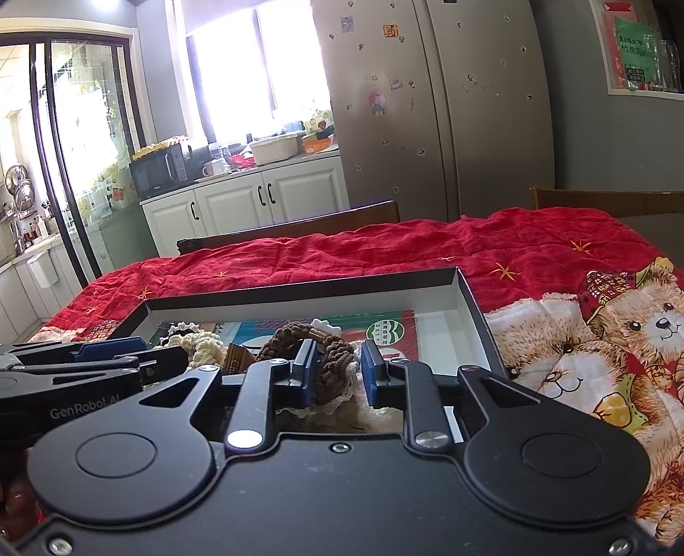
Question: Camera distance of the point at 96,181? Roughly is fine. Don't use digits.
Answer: One thousand five hundred thirty-two millimetres

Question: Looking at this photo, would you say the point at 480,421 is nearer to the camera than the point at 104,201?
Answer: Yes

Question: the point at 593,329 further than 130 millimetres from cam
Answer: Yes

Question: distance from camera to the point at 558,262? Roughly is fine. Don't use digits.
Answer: Two hundred seventy-four millimetres

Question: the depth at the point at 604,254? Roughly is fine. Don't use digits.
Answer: Two hundred sixty-seven millimetres

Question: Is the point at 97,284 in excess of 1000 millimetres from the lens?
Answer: No

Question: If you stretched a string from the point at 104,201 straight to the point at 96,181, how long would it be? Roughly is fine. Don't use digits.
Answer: One hundred fifty-six millimetres

